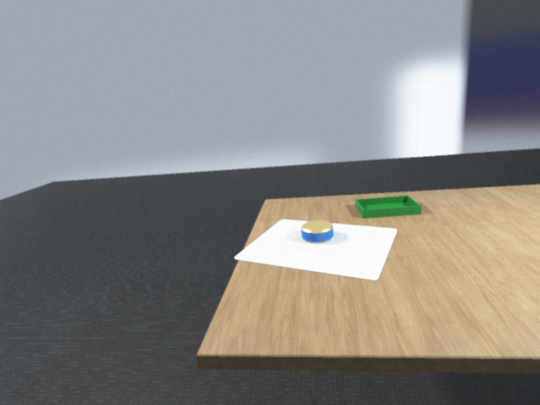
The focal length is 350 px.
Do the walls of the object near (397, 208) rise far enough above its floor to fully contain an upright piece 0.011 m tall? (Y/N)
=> Y
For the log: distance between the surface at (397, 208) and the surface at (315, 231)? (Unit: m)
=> 0.301
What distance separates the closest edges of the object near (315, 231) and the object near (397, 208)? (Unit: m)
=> 0.148
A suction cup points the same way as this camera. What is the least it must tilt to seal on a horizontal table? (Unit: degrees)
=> 73
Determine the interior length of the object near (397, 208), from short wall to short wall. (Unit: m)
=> 0.161
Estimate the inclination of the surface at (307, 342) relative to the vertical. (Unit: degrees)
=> 90
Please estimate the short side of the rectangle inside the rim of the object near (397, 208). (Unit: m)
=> 0.105
